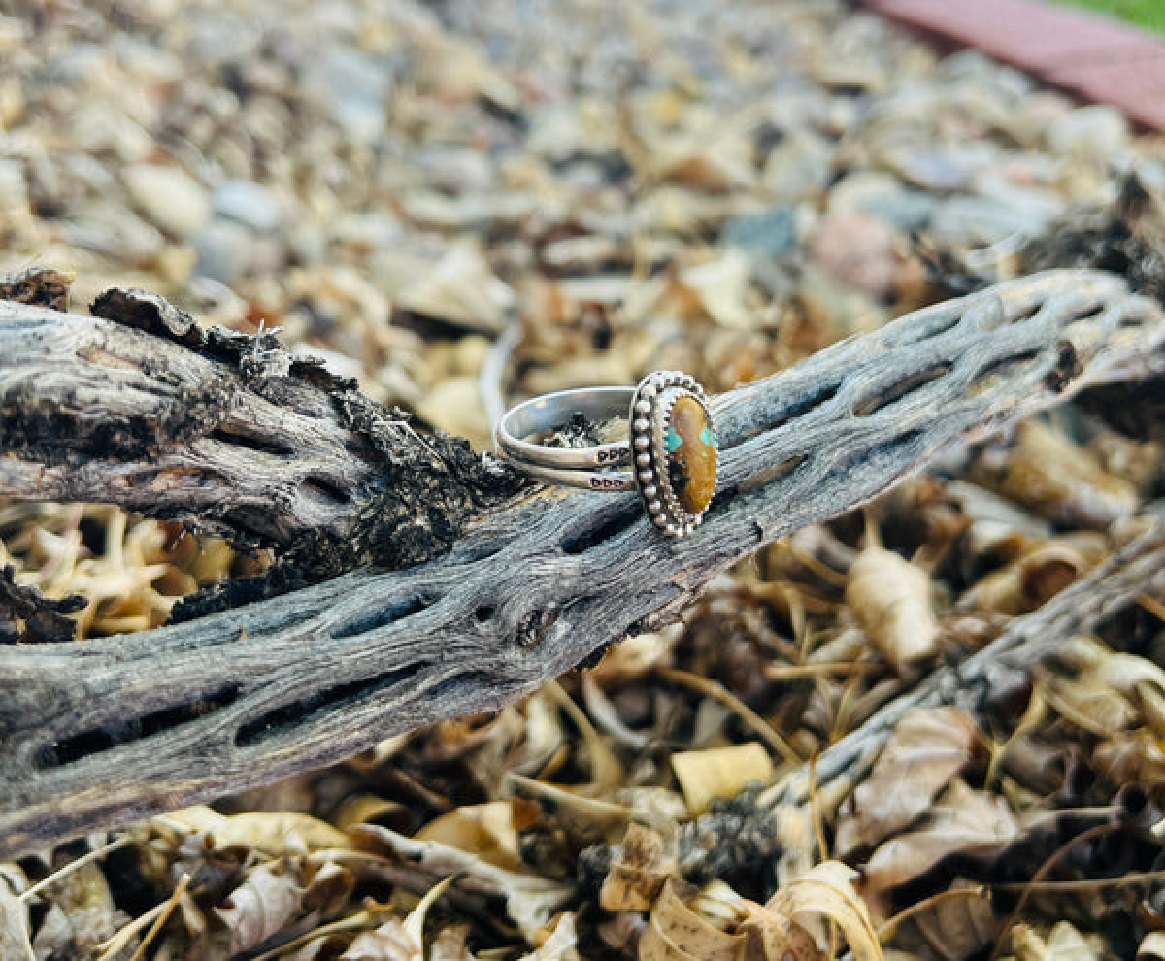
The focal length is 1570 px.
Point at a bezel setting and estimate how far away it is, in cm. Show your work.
Location: (657, 449)
Edge pixels: (661, 371), (668, 536)
Apparent size = √((668 − 661)² + (536 − 371)²) = 165 px
Actual size ≈ 1.9 cm
Distance = focal length × actual size / apparent size = 1570 × 1.9 / 165 = 18.1 cm
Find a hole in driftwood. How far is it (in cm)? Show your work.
Location: (131, 730)
Edge pixels: (33, 762), (237, 694)
Apparent size = √((237 − 33)² + (762 − 694)²) = 215 px
Actual size ≈ 2.2 cm
Distance = focal length × actual size / apparent size = 1570 × 2.2 / 215 = 16.1 cm
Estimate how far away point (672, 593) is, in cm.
18.7
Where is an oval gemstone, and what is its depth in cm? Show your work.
Location: (692, 455)
Edge pixels: (686, 395), (696, 513)
Apparent size = √((696 − 686)² + (513 − 395)²) = 118 px
Actual size ≈ 1.4 cm
Distance = focal length × actual size / apparent size = 1570 × 1.4 / 118 = 18.6 cm
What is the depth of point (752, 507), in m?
0.191
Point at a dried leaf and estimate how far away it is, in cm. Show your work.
Location: (498, 880)
Edge pixels: (358, 826), (558, 907)
Apparent size = √((558 − 358)² + (907 − 826)²) = 216 px
Actual size ≈ 2.6 cm
Distance = focal length × actual size / apparent size = 1570 × 2.6 / 216 = 18.9 cm
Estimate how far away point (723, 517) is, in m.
0.190
